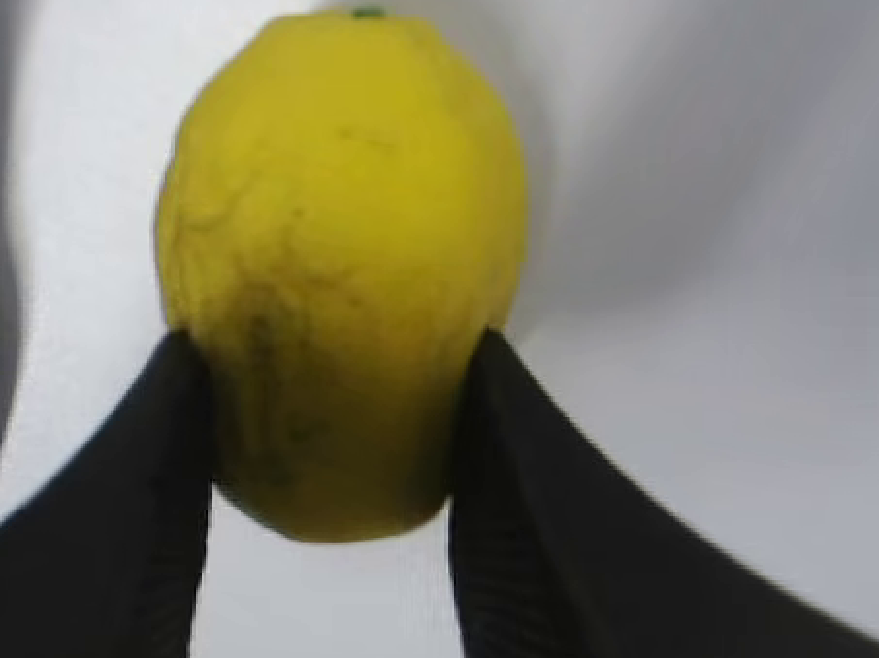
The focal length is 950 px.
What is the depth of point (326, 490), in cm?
10.9
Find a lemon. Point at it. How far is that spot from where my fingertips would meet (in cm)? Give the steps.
Where the fingertips would meet: pixel (328, 395), depth ≈ 12.1 cm
Lemon: pixel (344, 206), depth ≈ 10.1 cm
Ahead = object depth − fingertip depth = 10.1 − 12.1 = -2.0 cm
Right of the fingertips ≈ 0.2 cm
Down from the fingertips ≈ -2.4 cm
Total distance = √(ahead² + right² + down²) = √((-2.0)² + 0.2² + (-2.4)²) = 3.1 cm
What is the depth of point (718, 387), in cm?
13.7
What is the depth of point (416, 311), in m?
0.103
